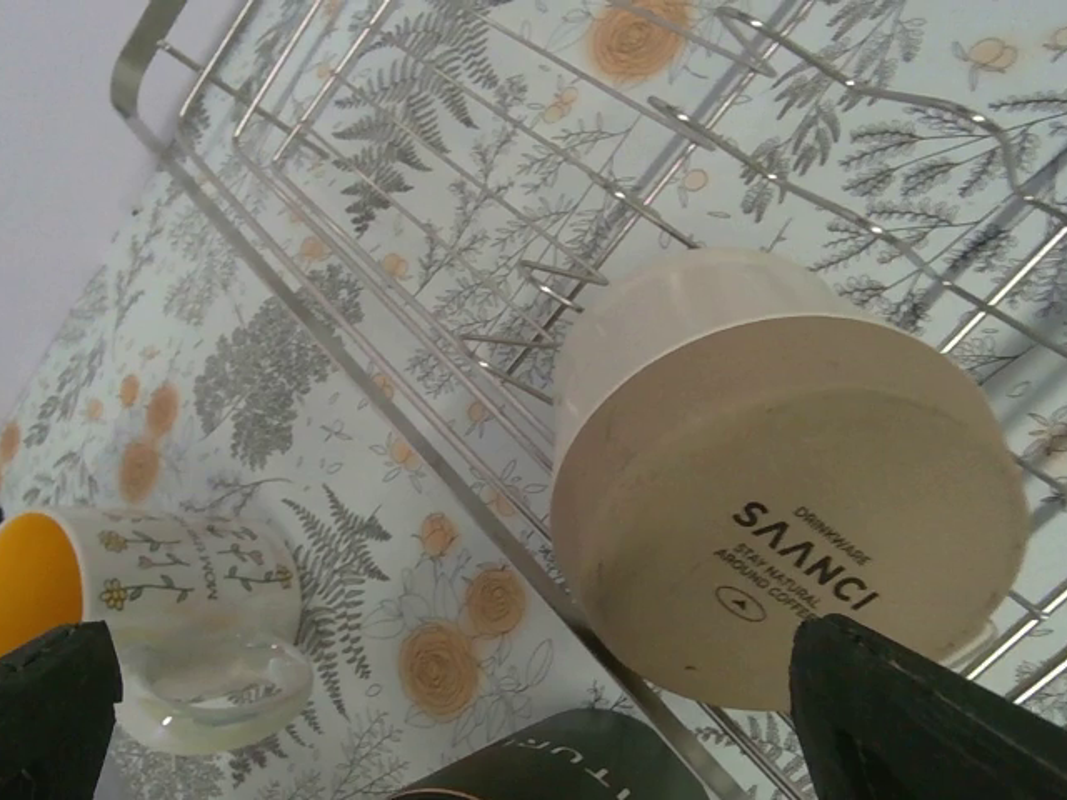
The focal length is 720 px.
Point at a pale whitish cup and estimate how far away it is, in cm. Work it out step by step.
Pixel: (757, 412)
Edge pixels: (553, 537), (986, 402)
Apparent size = sqrt((986 - 553)**2 + (537 - 402)**2) = 454 px
True size ~ 8.4 cm
Depth = focal length * true size / apparent size = 720 * 8.4 / 454 = 13.3 cm
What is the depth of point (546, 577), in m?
0.293
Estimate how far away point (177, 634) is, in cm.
28.6
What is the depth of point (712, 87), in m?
0.291
